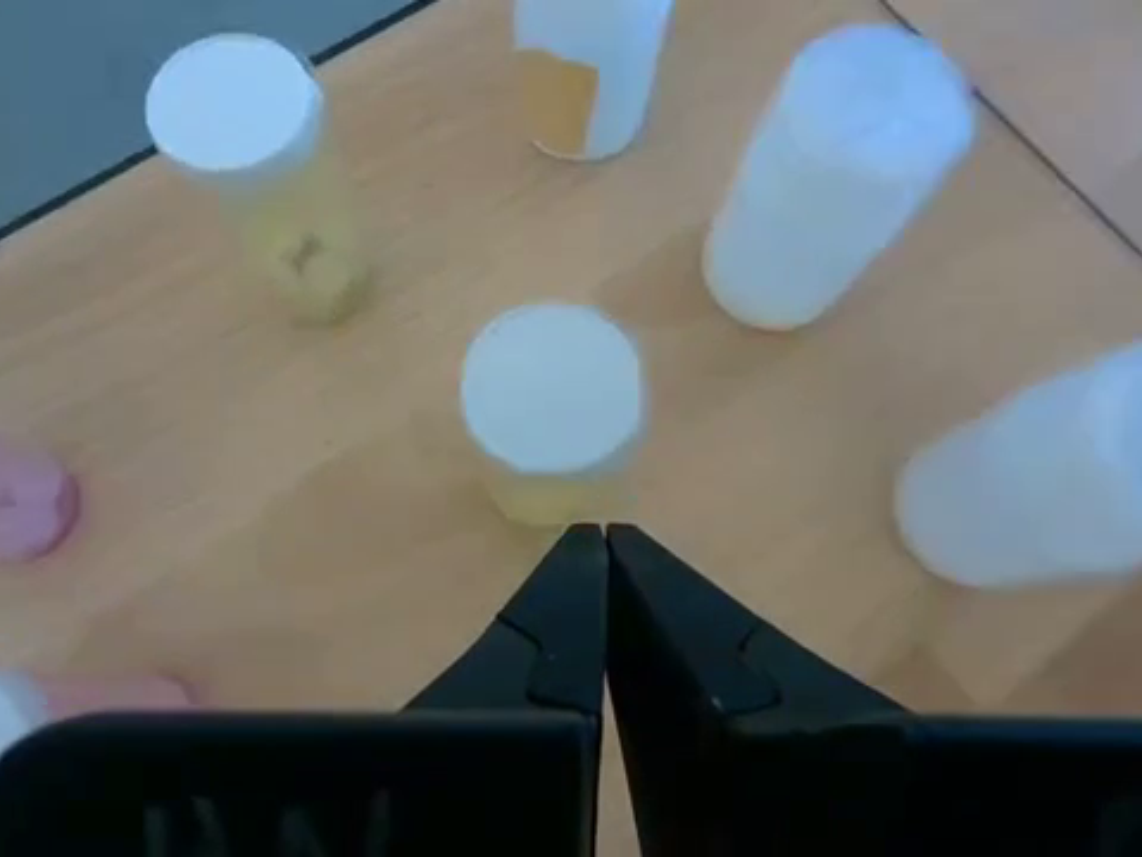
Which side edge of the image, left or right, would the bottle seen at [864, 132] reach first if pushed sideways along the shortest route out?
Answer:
right
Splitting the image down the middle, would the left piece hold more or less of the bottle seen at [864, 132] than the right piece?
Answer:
less
